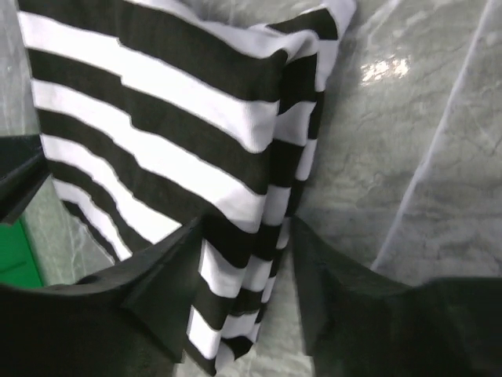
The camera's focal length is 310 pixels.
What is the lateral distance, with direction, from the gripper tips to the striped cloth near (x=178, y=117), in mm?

Left 29 millimeters

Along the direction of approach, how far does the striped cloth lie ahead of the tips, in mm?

26 millimeters

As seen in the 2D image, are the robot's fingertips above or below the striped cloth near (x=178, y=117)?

Below

